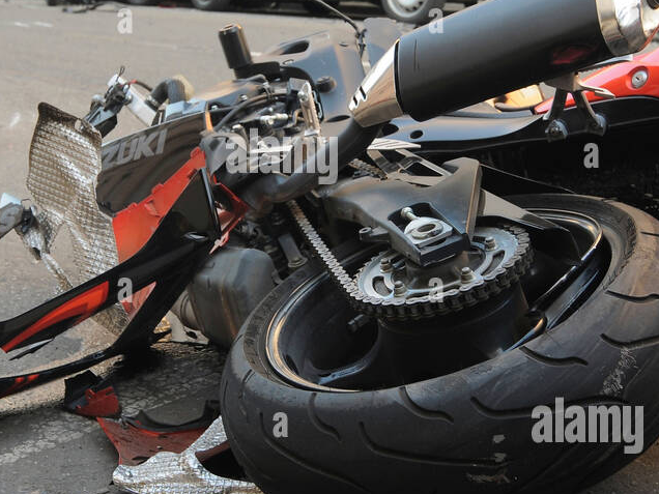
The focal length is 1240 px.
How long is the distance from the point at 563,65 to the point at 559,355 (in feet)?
1.78

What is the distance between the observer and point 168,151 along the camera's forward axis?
11.1 feet

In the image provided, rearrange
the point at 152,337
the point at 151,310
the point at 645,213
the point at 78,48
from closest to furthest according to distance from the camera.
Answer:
the point at 645,213 → the point at 151,310 → the point at 152,337 → the point at 78,48

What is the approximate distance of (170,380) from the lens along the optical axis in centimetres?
385

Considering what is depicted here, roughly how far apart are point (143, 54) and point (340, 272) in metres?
7.63

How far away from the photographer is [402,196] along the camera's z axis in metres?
2.78

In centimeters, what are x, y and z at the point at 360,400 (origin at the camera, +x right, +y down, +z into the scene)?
(6, 29, 236)

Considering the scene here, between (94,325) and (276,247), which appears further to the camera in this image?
(94,325)

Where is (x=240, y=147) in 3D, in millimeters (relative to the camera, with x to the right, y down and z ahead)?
(-220, -247, 3061)

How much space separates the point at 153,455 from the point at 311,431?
0.95 m

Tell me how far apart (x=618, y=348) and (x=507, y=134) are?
97cm

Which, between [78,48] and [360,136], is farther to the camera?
[78,48]

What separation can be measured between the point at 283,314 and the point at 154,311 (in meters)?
0.55

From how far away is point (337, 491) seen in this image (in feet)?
7.87

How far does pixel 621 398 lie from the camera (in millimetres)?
2265

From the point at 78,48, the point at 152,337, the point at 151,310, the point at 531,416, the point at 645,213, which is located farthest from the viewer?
the point at 78,48

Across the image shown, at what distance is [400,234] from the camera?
260 cm

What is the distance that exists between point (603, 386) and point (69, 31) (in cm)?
1025

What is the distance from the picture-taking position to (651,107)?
117 inches

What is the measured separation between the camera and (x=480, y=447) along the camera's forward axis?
88.5 inches

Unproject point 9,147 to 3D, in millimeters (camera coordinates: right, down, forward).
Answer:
(-1900, -590, 7287)

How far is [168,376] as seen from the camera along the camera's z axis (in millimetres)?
3882
